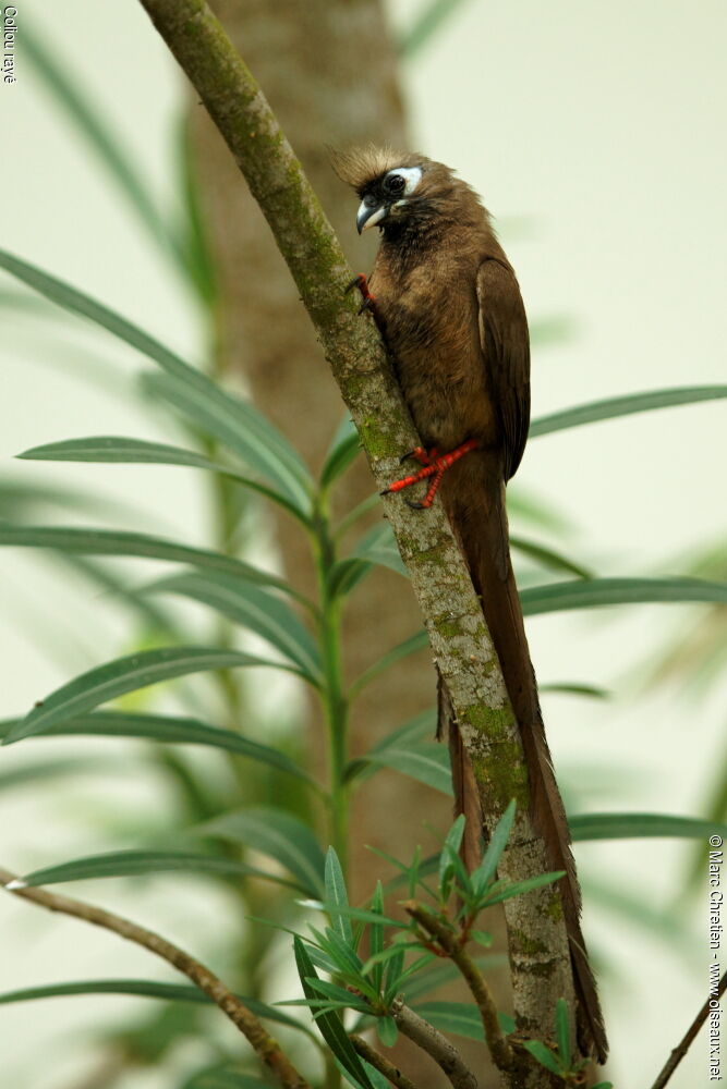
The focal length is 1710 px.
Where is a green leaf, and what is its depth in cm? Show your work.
Location: (144, 866)
Endpoints: (20, 879), (299, 885)
Span in pixels = √((299 - 20)² + (885 - 879)²) = 279 px
Actual span ≈ 9.5 cm
Distance from the camera = focal length · actual span / span in pixels = 1710 · 9.5 / 279 = 58.2 cm
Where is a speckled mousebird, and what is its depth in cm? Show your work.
Location: (470, 440)
Endpoints: (411, 159), (601, 1061)
Span in pixels = √((601 - 411)² + (1061 - 159)²) = 922 px
Actual span ≈ 34.7 cm
Distance from the camera = focal length · actual span / span in pixels = 1710 · 34.7 / 922 = 64.4 cm
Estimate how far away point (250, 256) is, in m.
0.855
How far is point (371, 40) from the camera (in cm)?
83.5
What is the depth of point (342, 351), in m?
0.509
